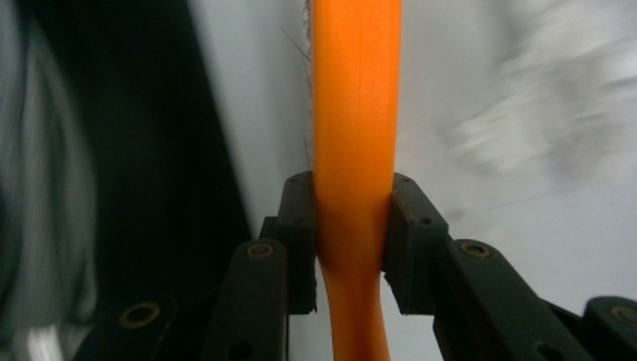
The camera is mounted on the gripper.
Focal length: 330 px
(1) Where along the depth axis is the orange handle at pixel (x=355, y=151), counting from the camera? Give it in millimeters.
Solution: About 85mm
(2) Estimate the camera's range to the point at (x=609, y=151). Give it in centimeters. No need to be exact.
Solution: About 18cm
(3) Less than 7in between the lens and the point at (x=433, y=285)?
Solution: Yep
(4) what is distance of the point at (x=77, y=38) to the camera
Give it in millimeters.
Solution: About 205mm
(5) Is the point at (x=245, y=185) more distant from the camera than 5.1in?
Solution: Yep
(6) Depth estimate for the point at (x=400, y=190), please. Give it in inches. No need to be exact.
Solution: About 4in
